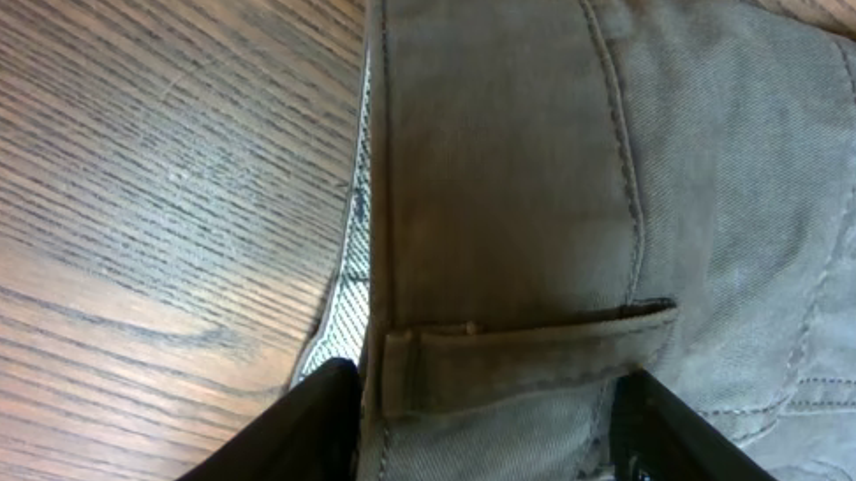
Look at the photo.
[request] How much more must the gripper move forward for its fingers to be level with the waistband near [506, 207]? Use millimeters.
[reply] 6 mm from the fingertips.
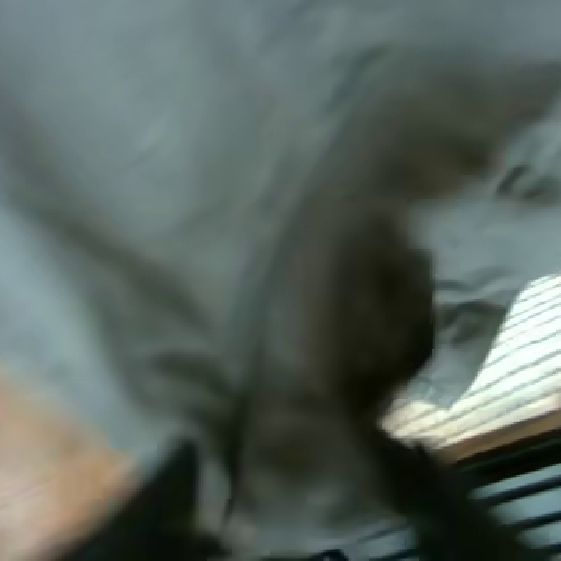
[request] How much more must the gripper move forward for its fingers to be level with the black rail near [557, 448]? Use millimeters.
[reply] 93 mm from the fingertips.
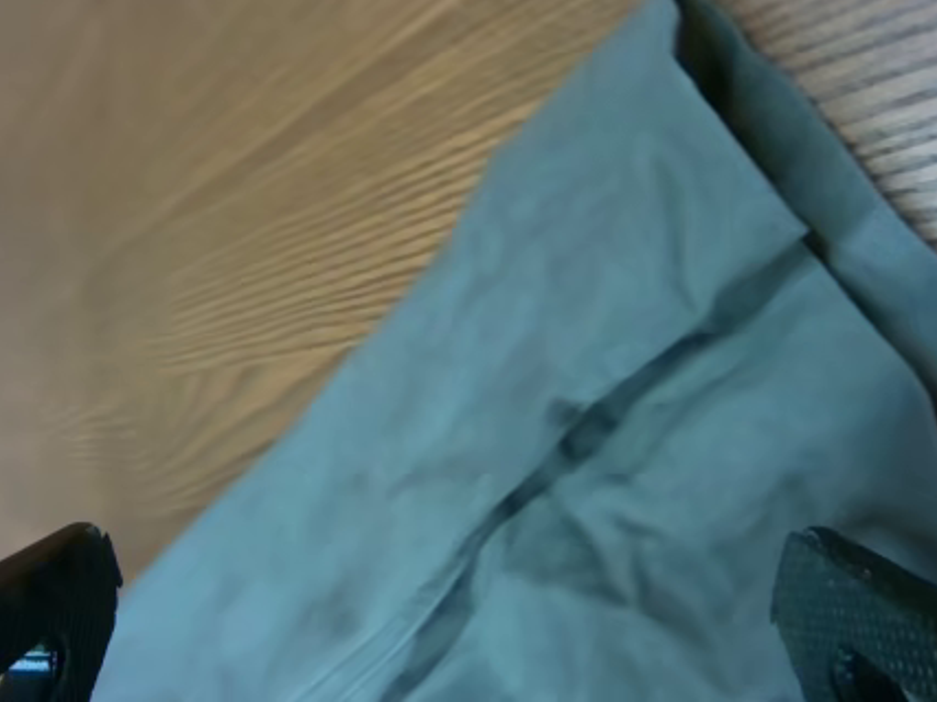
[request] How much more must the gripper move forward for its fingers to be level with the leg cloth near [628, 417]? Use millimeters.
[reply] 57 mm from the fingertips.
